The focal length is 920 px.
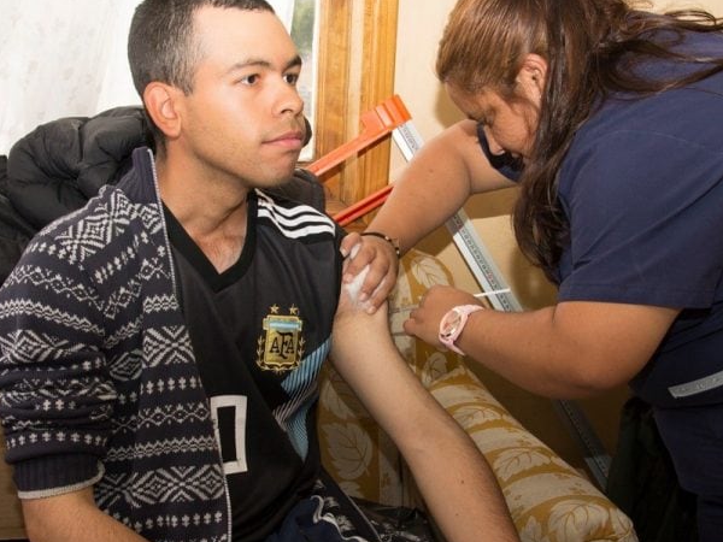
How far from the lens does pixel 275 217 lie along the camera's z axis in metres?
1.49

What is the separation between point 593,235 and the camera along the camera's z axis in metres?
1.20

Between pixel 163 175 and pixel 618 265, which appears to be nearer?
pixel 618 265

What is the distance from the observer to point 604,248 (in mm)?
1184

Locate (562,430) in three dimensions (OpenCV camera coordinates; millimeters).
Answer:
(557, 444, 2545)

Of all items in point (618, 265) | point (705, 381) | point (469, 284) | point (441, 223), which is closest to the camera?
point (618, 265)

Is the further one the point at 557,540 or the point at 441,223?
the point at 441,223

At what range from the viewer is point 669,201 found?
3.77 feet

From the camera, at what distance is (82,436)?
119 centimetres

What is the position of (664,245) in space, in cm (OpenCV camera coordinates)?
(38, -3, 116)

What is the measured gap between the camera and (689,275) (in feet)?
3.84

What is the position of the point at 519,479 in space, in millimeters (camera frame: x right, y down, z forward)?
(274, 361, 1583)

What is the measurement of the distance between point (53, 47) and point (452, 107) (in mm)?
934

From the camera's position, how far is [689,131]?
1.16 m

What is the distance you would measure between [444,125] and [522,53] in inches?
38.7

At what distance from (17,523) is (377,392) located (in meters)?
0.77

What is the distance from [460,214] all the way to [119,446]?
1042 mm

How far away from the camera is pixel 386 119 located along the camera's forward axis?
2098mm

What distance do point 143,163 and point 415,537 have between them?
2.41ft

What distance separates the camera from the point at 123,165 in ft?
5.90

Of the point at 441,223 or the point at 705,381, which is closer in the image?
the point at 705,381

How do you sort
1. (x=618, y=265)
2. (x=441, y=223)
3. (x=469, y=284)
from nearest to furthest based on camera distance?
(x=618, y=265) < (x=441, y=223) < (x=469, y=284)

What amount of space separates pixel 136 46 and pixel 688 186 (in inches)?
33.1
